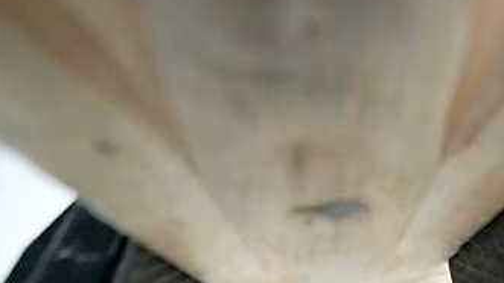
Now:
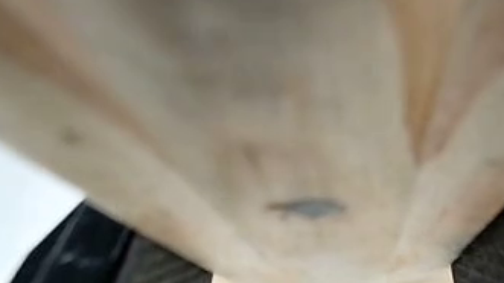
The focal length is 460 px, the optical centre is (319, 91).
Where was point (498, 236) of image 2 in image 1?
on the gripper
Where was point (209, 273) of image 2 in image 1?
on the gripper
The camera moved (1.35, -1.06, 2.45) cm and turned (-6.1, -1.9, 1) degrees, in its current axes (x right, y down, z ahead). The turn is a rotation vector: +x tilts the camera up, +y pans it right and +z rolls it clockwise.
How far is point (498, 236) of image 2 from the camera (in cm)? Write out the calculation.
In image 1: it moves with the camera, so can't triangulate
Depth ~ 6.6 cm
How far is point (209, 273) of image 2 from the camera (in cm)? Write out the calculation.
In image 1: it moves with the camera, so can't triangulate
Depth ~ 8.0 cm
